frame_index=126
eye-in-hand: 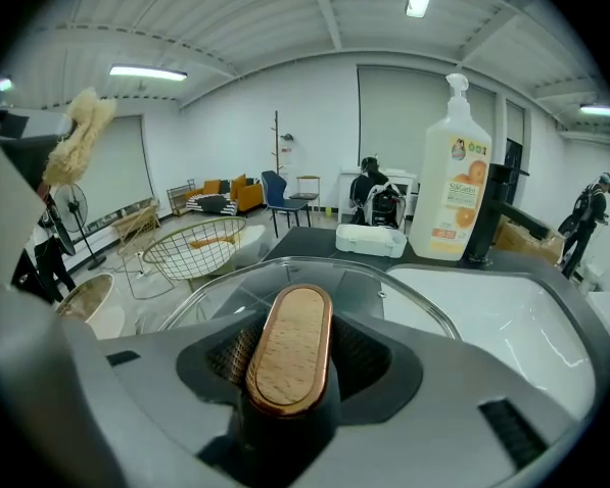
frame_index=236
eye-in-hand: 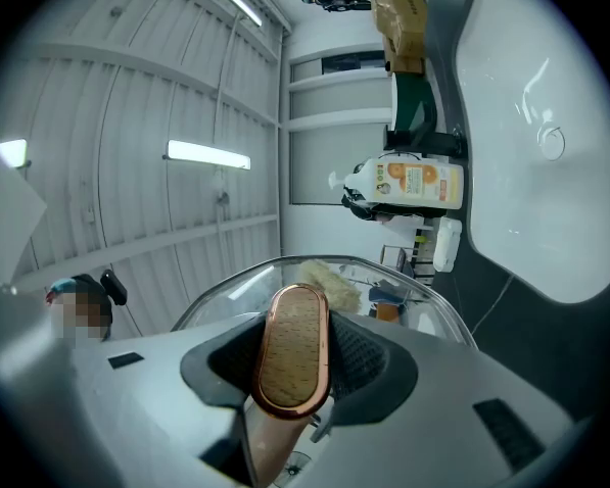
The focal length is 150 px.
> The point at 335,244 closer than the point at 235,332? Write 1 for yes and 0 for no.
0
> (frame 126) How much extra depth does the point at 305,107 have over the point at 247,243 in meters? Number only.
0.75
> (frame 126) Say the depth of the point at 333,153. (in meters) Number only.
2.33
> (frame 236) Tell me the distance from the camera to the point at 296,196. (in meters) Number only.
3.22
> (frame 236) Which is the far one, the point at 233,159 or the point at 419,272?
point at 419,272
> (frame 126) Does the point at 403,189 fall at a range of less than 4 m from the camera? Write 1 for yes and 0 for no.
1
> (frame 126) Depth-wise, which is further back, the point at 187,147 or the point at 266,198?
point at 187,147
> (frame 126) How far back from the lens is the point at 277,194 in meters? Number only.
1.86
